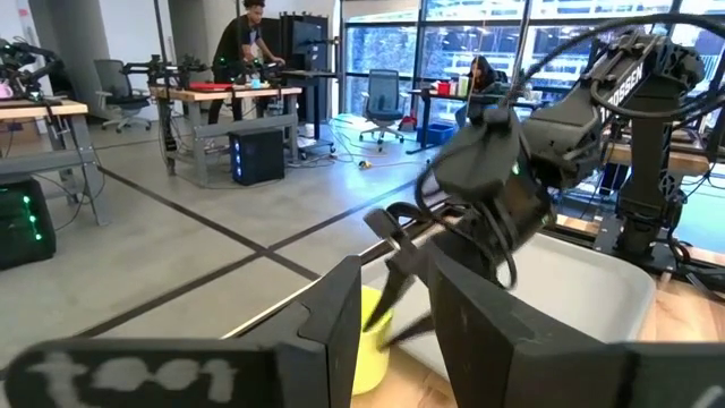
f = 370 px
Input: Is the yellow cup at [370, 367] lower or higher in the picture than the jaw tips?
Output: The yellow cup at [370, 367] is lower in the picture.
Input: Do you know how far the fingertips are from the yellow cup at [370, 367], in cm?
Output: About 31.3 cm from the yellow cup at [370, 367].
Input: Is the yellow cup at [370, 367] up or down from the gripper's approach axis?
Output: Shift down.
